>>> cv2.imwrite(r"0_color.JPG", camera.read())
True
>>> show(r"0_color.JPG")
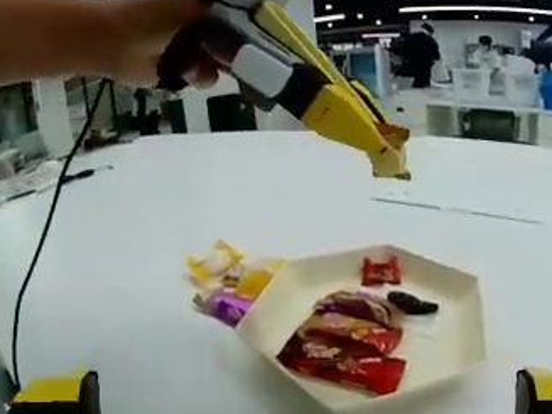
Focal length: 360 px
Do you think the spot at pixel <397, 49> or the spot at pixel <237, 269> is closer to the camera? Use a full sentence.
Of the spot at pixel <397, 49> and the spot at pixel <237, 269>, the shallower in depth is the spot at pixel <237, 269>.
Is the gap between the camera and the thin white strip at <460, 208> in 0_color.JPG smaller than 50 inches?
yes
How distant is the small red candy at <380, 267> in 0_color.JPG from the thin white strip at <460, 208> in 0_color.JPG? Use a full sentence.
The estimated distance from the small red candy at <380, 267> in 0_color.JPG to the thin white strip at <460, 208> in 0_color.JPG is 9.9 inches.
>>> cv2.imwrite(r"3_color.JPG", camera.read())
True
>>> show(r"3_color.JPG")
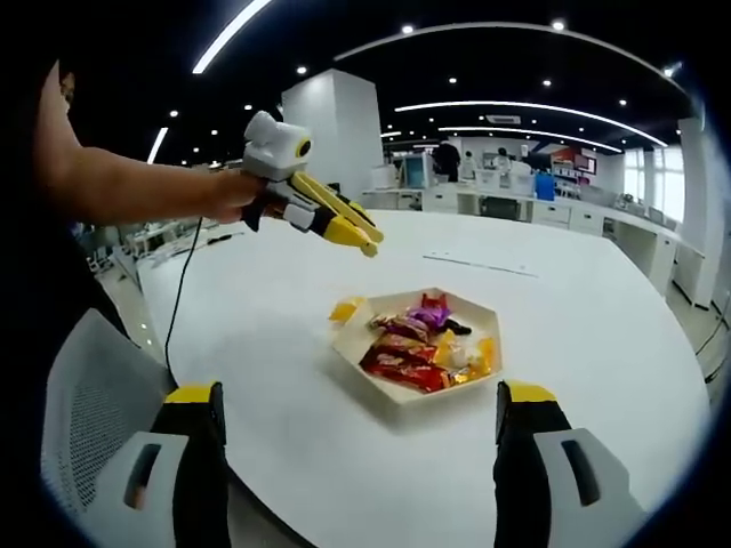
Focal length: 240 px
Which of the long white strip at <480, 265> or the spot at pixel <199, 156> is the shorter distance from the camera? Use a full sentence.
Weighing the long white strip at <480, 265> against the spot at pixel <199, 156> for camera distance, the nearer is the long white strip at <480, 265>.
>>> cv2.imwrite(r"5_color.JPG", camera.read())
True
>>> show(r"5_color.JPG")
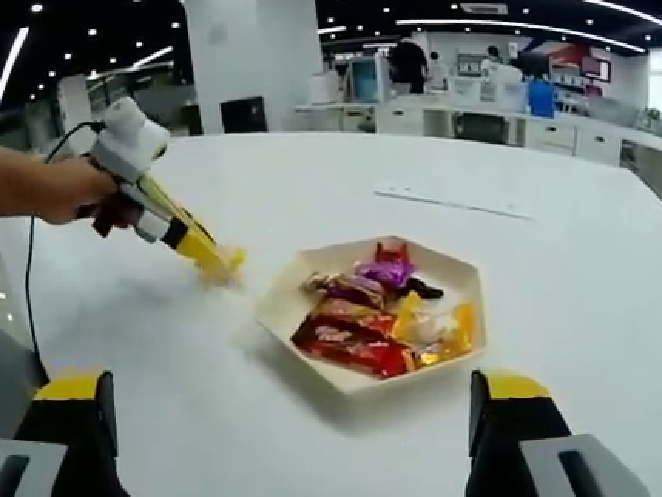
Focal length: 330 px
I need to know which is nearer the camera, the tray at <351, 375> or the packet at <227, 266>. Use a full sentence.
In the comparison between the tray at <351, 375> and the packet at <227, 266>, the closer to the camera is the tray.
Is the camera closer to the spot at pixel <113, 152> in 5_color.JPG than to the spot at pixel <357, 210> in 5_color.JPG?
yes
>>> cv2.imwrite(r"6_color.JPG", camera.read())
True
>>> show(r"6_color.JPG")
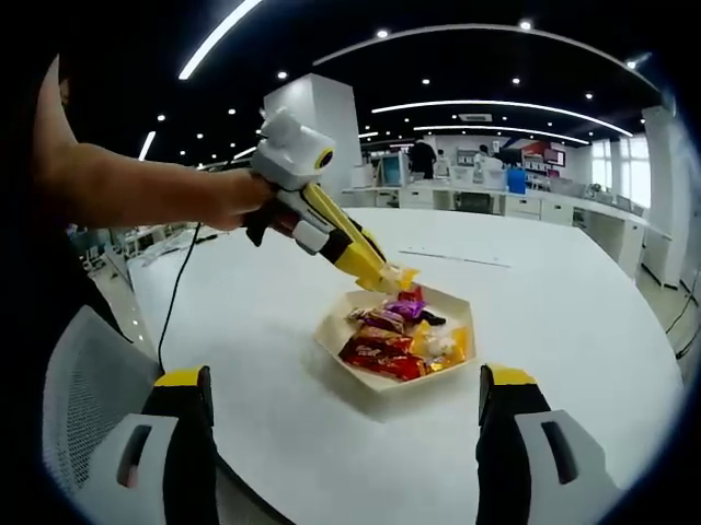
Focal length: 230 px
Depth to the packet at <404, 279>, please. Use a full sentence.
From where the picture was taken, the packet at <404, 279> is about 9.2 inches away.
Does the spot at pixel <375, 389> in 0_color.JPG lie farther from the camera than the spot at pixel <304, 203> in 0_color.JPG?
no
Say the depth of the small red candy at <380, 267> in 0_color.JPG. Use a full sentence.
The depth of the small red candy at <380, 267> in 0_color.JPG is 14.2 inches.
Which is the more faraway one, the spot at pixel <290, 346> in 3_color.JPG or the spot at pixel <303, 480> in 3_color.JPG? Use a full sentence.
For the spot at pixel <290, 346> in 3_color.JPG versus the spot at pixel <303, 480> in 3_color.JPG, the deeper object is the spot at pixel <290, 346> in 3_color.JPG.
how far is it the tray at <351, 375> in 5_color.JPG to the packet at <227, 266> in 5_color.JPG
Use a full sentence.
A straight line from the tray at <351, 375> in 5_color.JPG to the packet at <227, 266> in 5_color.JPG would be 7.8 inches long.
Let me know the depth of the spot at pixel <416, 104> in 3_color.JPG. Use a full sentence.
The depth at the spot at pixel <416, 104> in 3_color.JPG is 156.0 inches.
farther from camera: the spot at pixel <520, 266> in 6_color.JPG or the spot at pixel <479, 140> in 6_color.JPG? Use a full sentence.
Checking the spot at pixel <520, 266> in 6_color.JPG against the spot at pixel <479, 140> in 6_color.JPG, the farther from the camera turns out to be the spot at pixel <479, 140> in 6_color.JPG.
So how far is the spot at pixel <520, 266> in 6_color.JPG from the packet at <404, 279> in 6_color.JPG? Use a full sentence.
Measured point to point, the spot at pixel <520, 266> in 6_color.JPG and the packet at <404, 279> in 6_color.JPG are 16.1 inches apart.
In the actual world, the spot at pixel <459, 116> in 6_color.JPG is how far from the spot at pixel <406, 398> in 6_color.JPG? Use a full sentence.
In the real scene, the spot at pixel <459, 116> in 6_color.JPG and the spot at pixel <406, 398> in 6_color.JPG are separated by 250.5 inches, point to point.
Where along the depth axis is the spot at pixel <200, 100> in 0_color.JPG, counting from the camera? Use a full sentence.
The spot at pixel <200, 100> in 0_color.JPG has a depth from the camera of 121.6 inches.
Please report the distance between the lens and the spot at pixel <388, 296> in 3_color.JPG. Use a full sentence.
Relative to the camera, the spot at pixel <388, 296> in 3_color.JPG sits at a depth of 14.6 inches.
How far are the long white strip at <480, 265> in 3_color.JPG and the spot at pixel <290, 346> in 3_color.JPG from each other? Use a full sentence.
Taking depth into account, the long white strip at <480, 265> in 3_color.JPG and the spot at pixel <290, 346> in 3_color.JPG are 17.5 inches apart.
